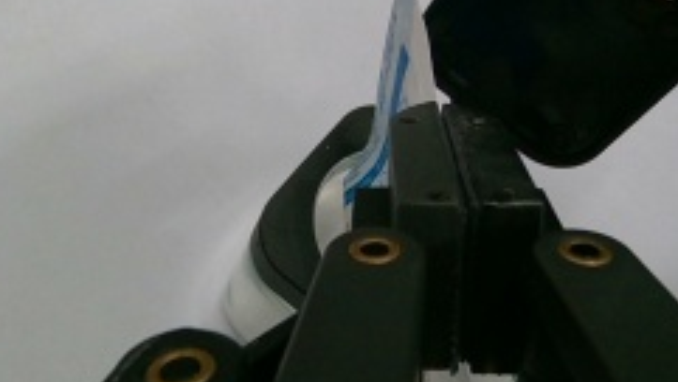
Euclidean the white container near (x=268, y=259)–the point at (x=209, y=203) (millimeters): 97
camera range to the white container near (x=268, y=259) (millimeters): 172
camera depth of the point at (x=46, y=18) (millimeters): 278
